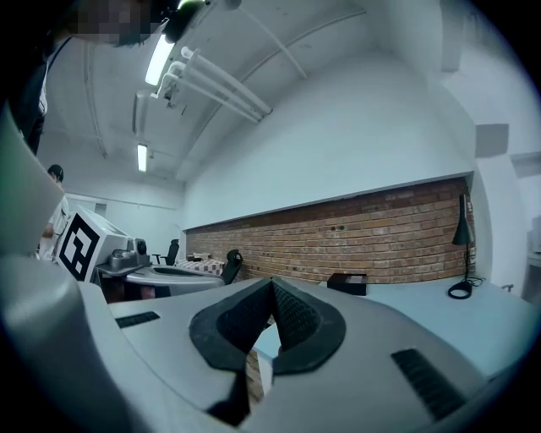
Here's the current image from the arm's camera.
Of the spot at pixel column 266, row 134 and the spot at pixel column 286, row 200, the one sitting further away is the spot at pixel column 266, row 134.
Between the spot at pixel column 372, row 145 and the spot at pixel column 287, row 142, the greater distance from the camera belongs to the spot at pixel column 287, row 142.
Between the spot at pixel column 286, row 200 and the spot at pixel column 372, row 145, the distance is 0.8 meters.
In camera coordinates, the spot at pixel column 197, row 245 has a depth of 2.9 meters.
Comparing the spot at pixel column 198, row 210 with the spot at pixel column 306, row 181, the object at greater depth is the spot at pixel column 198, row 210.
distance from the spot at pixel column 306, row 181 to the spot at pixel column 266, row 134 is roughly 0.9 meters
